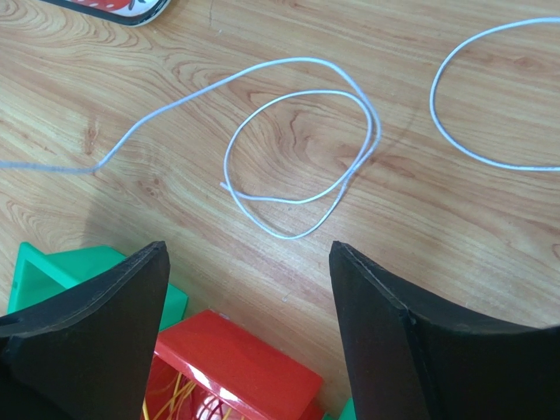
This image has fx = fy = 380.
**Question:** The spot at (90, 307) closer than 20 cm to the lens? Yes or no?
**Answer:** Yes

